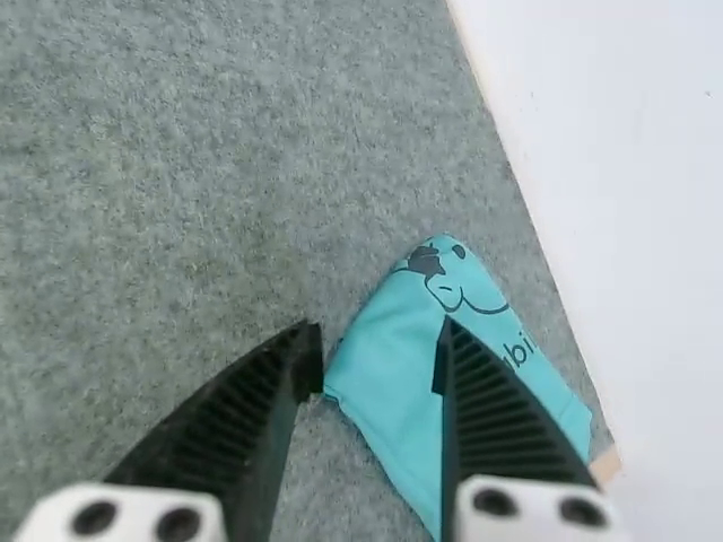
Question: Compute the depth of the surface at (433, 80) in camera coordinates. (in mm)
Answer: 402

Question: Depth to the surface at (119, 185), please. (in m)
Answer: 0.231

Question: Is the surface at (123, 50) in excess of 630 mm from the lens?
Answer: No.

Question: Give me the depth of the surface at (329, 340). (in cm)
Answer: 26.5

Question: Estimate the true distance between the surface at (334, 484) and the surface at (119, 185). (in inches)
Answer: 6.6

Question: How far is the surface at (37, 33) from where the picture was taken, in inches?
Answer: 9.2

